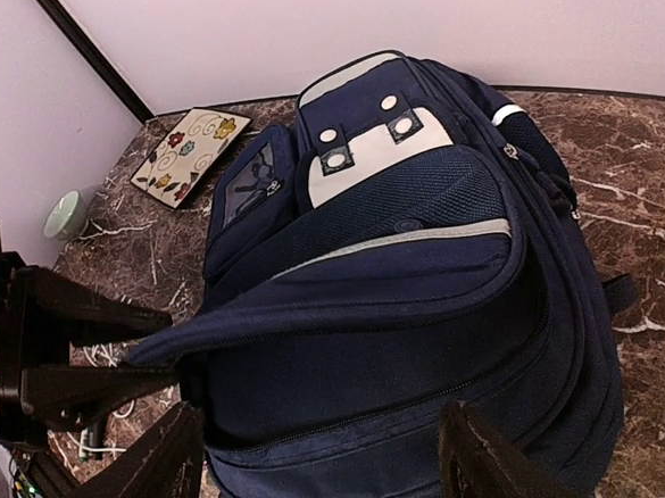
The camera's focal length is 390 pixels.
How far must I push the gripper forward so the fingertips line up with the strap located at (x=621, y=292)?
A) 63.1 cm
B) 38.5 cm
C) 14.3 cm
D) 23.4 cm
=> C
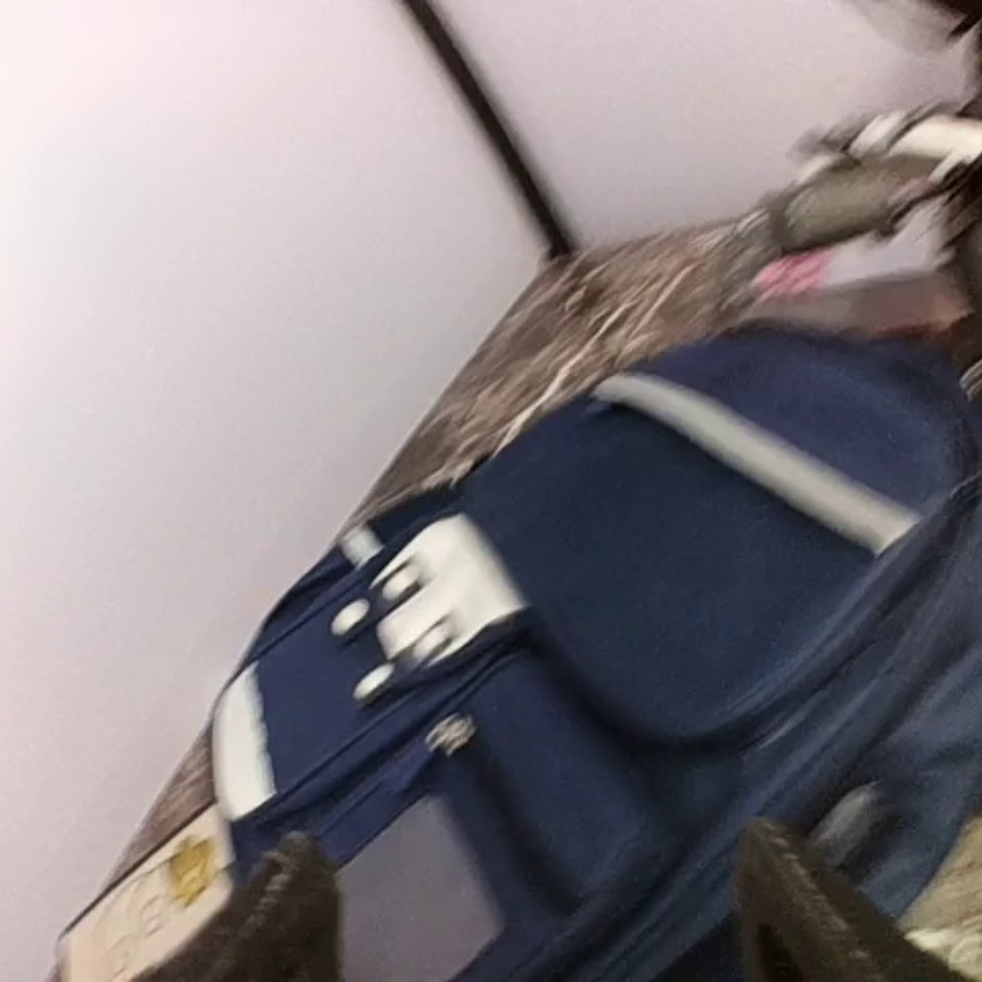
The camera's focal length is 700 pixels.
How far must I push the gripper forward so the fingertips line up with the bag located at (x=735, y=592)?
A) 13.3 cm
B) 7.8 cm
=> A
